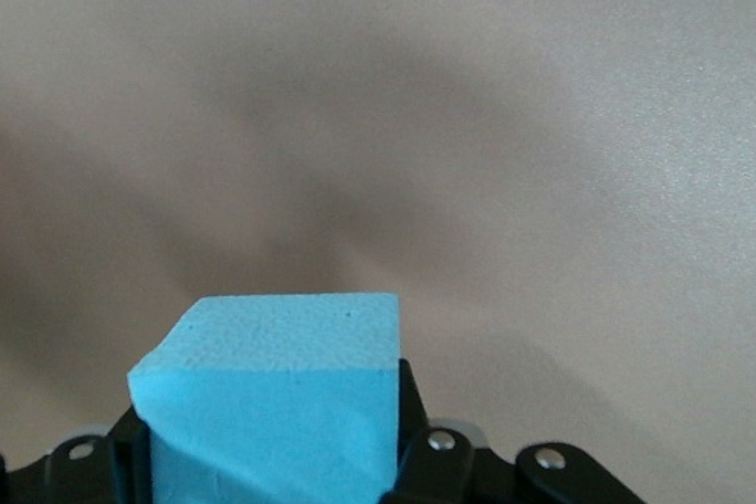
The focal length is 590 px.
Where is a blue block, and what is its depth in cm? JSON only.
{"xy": [264, 397], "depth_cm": 11.4}
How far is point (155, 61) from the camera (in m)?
0.271
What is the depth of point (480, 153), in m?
0.231
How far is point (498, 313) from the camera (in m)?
0.236
